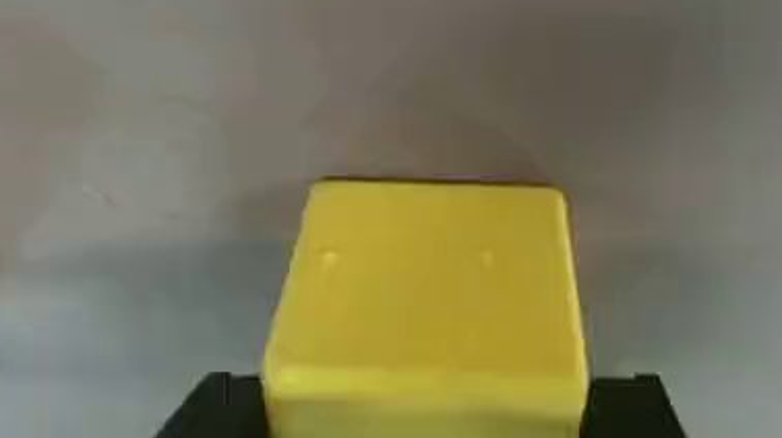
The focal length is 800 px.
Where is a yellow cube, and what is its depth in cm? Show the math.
Position in the image: (427, 379)
Edge pixels: (263, 362), (586, 370)
Size in pixels = sqrt((586 - 263)**2 + (370 - 362)**2) = 323 px
Actual size ~ 4.8 cm
Depth = focal length * actual size / size in pixels = 800 * 4.8 / 323 = 11.9 cm
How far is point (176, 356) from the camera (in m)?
0.186
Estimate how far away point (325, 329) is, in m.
0.122
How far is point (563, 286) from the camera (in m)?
0.132
